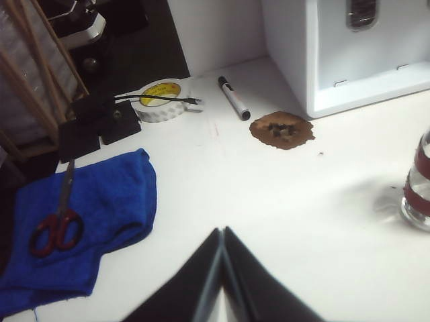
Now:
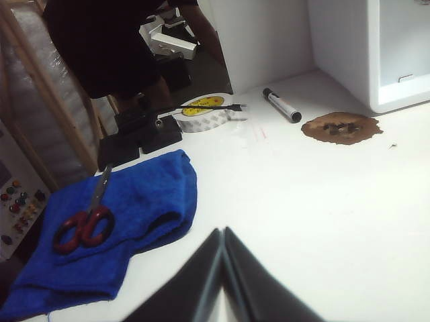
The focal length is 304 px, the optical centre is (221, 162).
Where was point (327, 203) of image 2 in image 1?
[264, 208]
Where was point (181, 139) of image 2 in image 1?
[140, 129]
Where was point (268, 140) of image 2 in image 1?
[220, 138]
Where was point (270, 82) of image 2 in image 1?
[225, 67]
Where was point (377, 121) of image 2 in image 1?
[312, 126]
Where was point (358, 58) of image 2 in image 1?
[299, 67]
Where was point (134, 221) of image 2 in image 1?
[102, 226]
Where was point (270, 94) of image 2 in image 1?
[224, 85]
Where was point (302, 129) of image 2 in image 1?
[250, 128]
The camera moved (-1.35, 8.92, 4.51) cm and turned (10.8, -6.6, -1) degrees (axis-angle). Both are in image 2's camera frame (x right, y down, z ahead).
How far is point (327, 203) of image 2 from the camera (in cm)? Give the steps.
In image 1: (264, 208)
Lens distortion: small
Corrected for the turn = (264, 208) rotated by (-10.8, 6.6, 1) degrees = (302, 272)
Disparity in y = 272 - 203 = 69 px
Pixels from centre = 272 - 162 = 110 px
Depth = (focal length * move down - pixels from centre * move ahead) / disparity = (304 * 8.92 - 110 * 4.51) / 69 = (2711.68 - 496.1) / 69 = 2215.58 / 69 = 32.1 cm
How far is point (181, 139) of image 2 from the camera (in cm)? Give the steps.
In image 1: (140, 129)
Lens distortion: small
Corrected for the turn = (140, 129) rotated by (-10.8, 6.6, 1) degrees = (177, 186)
Disparity in y = 186 - 139 = 47 px
Pixels from centre = 186 - 162 = 24 px
Depth = (focal length * move down - pixels from centre * move ahead) / disparity = (304 * 8.92 - 24 * 4.51) / 47 = (2711.68 - 108.24) / 47 = 2603.44 / 47 = 55.4 cm
